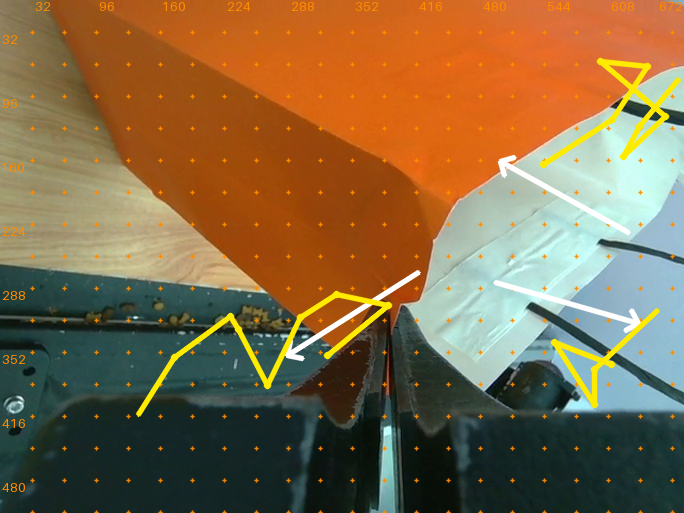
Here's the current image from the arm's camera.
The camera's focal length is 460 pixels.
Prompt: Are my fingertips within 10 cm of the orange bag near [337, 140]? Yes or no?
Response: Yes

